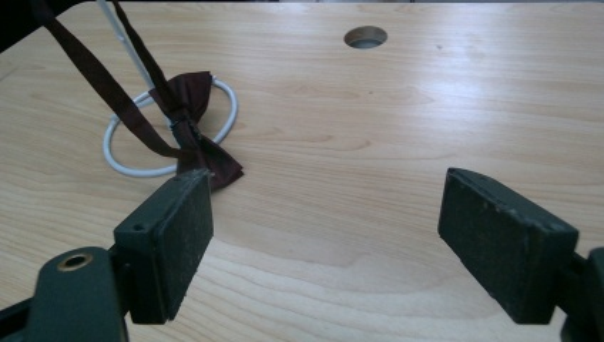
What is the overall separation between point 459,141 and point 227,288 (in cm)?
20.3

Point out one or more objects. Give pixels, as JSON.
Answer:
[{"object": "bow tie", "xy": [193, 134]}]

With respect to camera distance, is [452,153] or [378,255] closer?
[378,255]

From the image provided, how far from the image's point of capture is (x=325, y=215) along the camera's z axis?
0.22 meters

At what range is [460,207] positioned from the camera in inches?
3.49

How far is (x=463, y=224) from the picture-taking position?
87 millimetres

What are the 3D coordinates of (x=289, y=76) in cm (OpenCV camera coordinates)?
(-1.2, -10.0, 32.9)

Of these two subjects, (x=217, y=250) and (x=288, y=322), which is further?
(x=217, y=250)

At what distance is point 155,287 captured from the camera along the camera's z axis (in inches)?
2.58

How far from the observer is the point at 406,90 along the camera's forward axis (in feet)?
0.95

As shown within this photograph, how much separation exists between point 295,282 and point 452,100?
0.20 metres

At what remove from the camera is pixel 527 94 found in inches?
10.30

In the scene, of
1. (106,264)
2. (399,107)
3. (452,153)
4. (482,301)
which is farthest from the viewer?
(399,107)

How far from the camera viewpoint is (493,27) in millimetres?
326

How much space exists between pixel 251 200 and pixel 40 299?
0.613 feet

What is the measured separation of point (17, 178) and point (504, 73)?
468 millimetres

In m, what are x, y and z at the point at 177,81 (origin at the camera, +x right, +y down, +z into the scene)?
(-0.108, -0.078, 0.270)

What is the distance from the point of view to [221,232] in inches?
8.85
